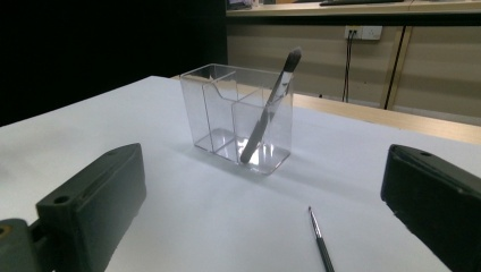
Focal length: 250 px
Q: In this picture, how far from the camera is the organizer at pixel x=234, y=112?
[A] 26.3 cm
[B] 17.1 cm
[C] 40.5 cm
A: [A]
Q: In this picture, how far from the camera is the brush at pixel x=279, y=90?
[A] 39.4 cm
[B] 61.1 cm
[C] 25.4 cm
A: [C]
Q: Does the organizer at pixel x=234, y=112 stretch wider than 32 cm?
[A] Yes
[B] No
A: [B]
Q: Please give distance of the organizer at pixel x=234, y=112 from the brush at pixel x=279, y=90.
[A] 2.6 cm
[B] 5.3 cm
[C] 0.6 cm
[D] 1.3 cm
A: [B]
